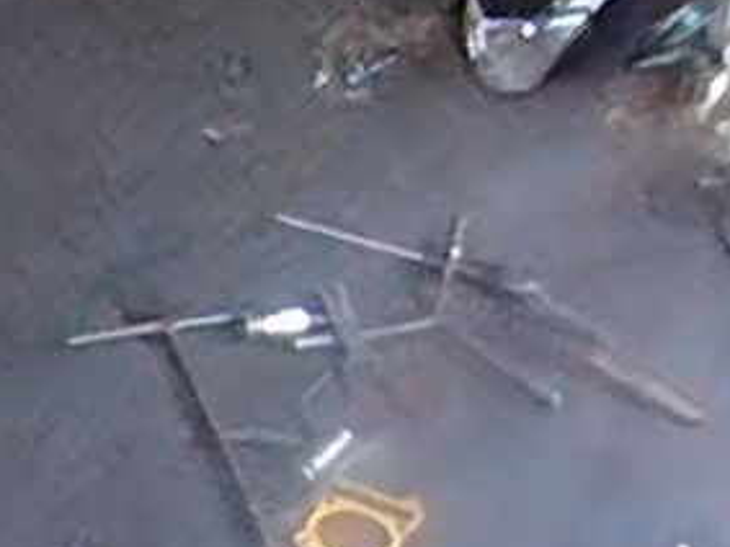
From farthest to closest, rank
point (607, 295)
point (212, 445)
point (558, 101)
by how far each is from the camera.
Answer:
1. point (558, 101)
2. point (607, 295)
3. point (212, 445)

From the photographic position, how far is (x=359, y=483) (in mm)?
1373

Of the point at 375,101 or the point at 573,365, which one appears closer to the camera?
the point at 573,365

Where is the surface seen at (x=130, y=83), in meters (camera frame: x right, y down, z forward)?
(-0.250, -0.202, 1.694)

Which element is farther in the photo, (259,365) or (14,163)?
(14,163)

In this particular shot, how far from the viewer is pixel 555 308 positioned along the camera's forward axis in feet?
4.774

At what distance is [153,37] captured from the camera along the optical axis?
1.725 metres

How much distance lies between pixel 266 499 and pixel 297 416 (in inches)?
3.75

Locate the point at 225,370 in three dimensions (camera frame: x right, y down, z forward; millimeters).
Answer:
(-124, 86, 1405)

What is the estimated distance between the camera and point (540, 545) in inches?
52.93

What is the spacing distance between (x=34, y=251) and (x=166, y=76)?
0.888 feet

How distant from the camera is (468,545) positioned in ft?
4.438

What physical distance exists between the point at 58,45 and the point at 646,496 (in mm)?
774

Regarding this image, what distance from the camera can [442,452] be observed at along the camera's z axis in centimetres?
138.8

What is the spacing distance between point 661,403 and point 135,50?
69.4cm

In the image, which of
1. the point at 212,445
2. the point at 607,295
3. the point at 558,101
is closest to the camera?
the point at 212,445

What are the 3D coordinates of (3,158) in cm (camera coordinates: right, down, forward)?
(-35.9, -11.4, 157.9)

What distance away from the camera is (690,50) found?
1.637m

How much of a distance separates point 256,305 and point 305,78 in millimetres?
446

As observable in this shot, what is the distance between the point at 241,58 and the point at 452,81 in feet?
0.823

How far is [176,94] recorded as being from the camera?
1.737m

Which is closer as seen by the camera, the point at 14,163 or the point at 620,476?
the point at 620,476

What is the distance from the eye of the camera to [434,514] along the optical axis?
4.479ft
